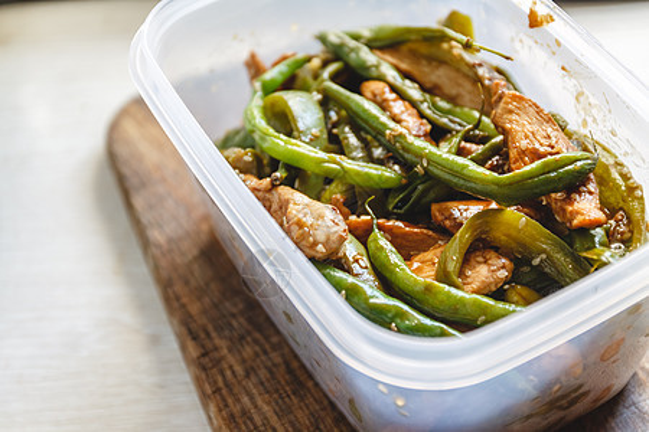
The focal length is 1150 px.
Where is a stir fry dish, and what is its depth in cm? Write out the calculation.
Location: (430, 177)
Endpoints: (248, 105), (623, 255)
Apparent span = √((623 - 248)² + (255 - 105)²) = 404 px
True span ≈ 13.4 cm
Distance = focal length · true span / apparent span = 1150 · 13.4 / 404 = 38.1 cm
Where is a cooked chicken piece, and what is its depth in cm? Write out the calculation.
Location: (542, 144)
Endpoints: (495, 85), (594, 226)
Apparent span = √((594 - 495)² + (226 - 85)²) = 172 px
True span ≈ 5.6 cm
Distance = focal length · true span / apparent span = 1150 · 5.6 / 172 = 37.4 cm
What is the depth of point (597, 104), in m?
0.384
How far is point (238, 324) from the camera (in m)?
0.429
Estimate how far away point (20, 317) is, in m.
0.461
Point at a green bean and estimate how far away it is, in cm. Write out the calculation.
Location: (462, 166)
Endpoints: (326, 94), (574, 183)
Apparent span = √((574 - 326)² + (183 - 94)²) = 263 px
True span ≈ 8.4 cm
Distance = focal length · true span / apparent span = 1150 · 8.4 / 263 = 36.7 cm
